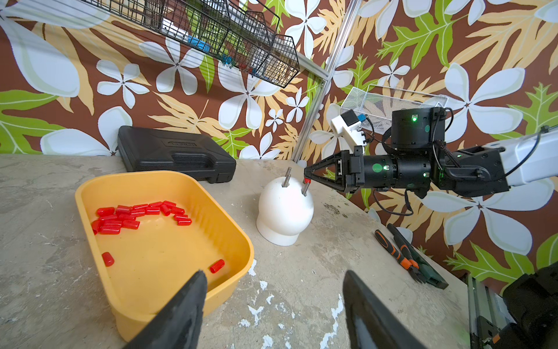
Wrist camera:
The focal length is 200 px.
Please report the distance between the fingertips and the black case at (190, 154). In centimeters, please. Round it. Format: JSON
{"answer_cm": 44}

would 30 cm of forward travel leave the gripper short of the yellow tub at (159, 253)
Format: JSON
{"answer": false}

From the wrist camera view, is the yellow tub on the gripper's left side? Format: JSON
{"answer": true}

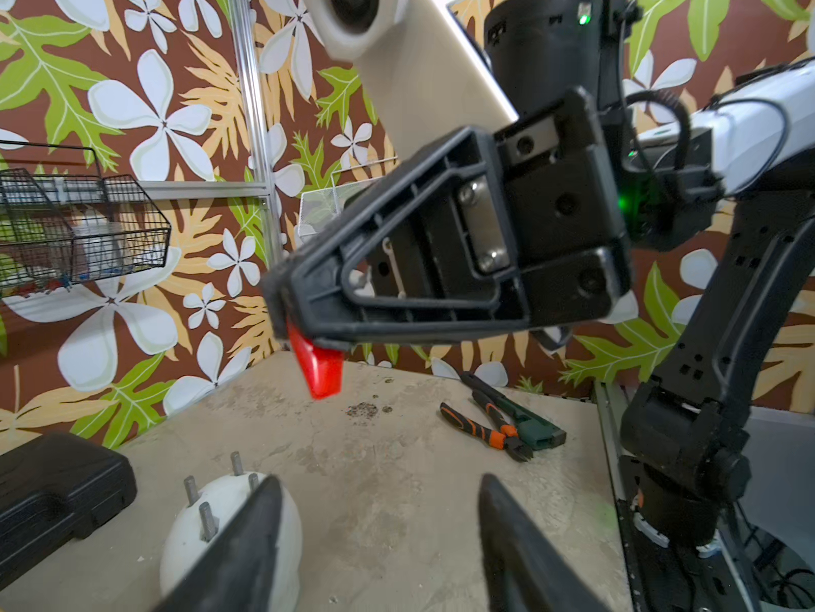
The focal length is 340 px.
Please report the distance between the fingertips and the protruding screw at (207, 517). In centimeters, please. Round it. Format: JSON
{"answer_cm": 25}

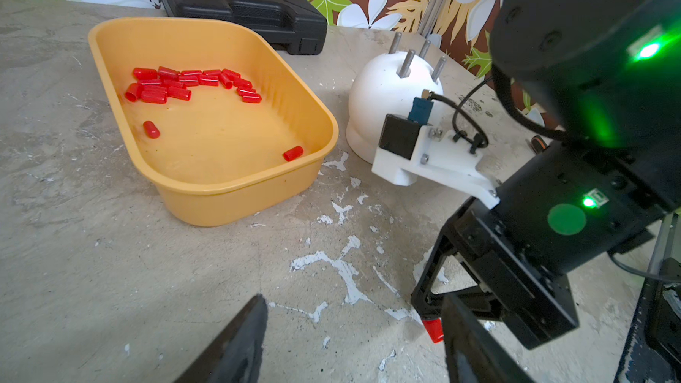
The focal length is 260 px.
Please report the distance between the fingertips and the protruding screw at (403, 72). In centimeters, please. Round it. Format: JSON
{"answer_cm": 23}

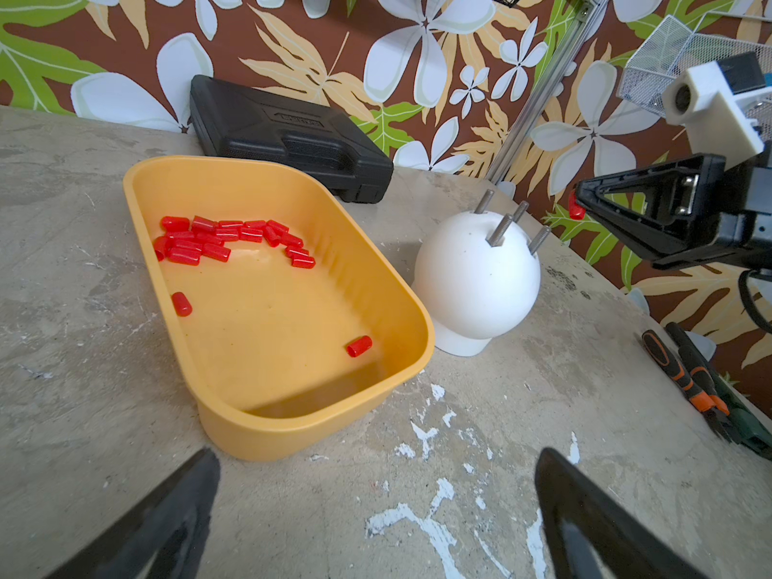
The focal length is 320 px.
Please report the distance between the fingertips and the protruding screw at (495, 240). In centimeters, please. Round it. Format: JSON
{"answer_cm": 22}

